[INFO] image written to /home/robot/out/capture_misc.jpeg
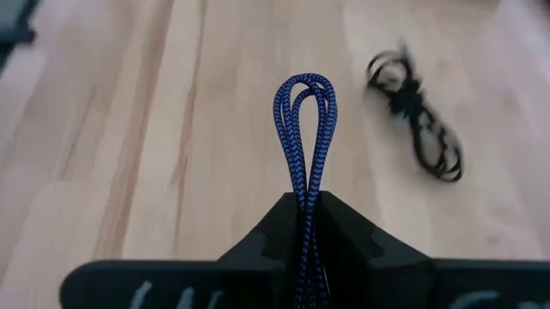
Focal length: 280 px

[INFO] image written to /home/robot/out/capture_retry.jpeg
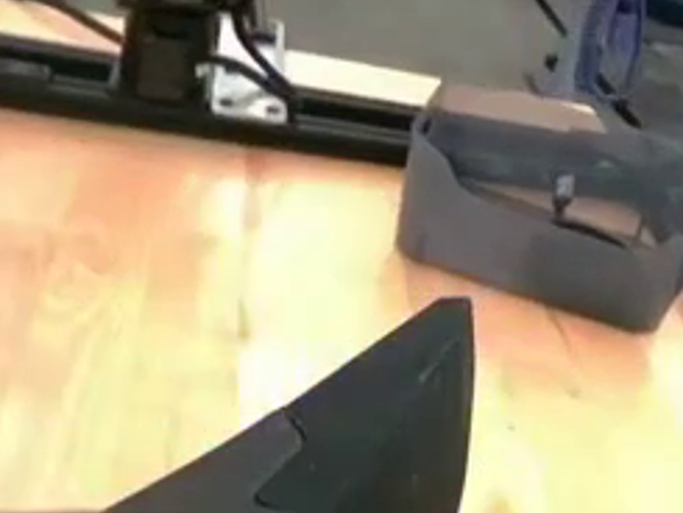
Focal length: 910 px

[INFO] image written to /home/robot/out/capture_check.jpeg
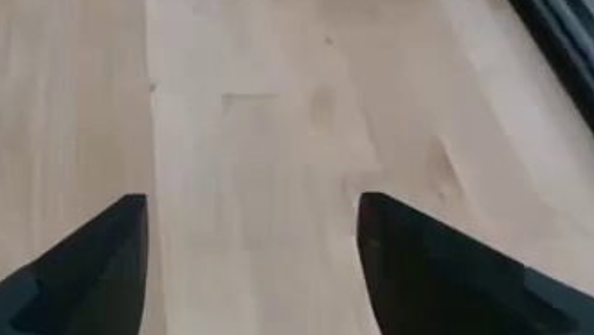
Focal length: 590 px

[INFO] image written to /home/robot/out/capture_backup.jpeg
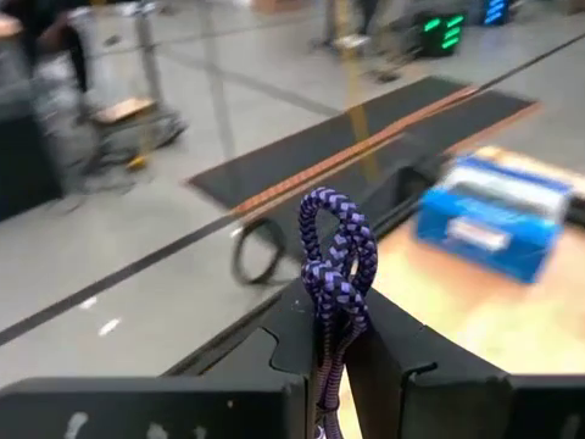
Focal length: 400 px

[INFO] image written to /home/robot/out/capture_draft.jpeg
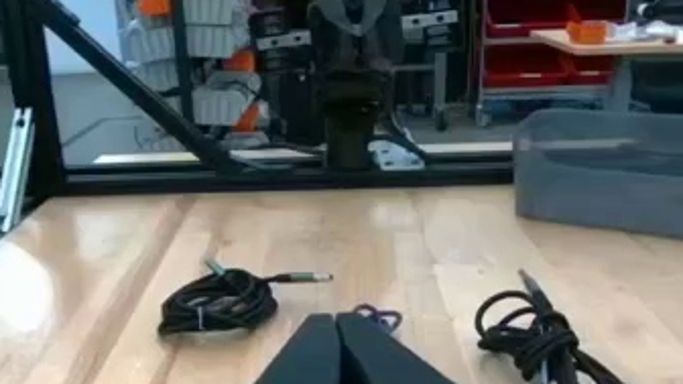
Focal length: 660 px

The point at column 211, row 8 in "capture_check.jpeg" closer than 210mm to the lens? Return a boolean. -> false
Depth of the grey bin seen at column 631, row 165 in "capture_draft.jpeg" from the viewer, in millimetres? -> 624
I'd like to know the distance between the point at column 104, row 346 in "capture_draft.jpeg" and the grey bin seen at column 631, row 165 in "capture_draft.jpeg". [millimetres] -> 480
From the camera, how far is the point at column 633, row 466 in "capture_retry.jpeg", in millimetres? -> 436
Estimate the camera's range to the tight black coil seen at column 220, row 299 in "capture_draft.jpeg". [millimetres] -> 449
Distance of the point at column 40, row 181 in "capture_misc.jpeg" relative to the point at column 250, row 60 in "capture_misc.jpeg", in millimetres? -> 247
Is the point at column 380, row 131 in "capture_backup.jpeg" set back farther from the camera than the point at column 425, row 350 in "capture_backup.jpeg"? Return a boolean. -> true
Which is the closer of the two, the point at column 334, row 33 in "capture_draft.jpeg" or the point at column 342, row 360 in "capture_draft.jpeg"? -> point at column 342, row 360 in "capture_draft.jpeg"
